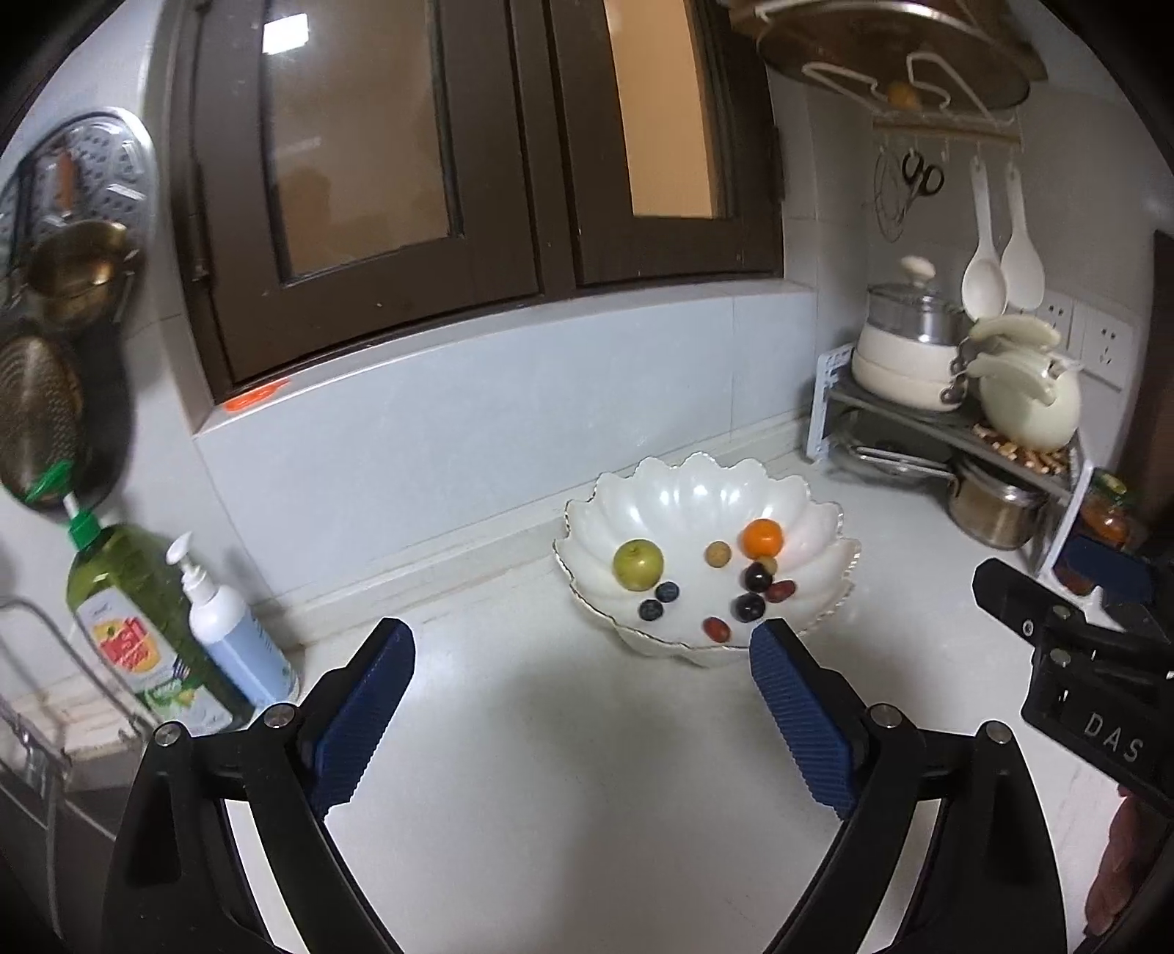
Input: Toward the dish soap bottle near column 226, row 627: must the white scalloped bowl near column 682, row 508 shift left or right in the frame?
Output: left
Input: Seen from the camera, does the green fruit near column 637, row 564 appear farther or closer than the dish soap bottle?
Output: farther
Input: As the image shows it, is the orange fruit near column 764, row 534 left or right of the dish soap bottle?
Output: right
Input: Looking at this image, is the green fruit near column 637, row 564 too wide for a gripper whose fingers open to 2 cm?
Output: yes
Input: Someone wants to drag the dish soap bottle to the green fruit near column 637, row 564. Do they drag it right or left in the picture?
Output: right
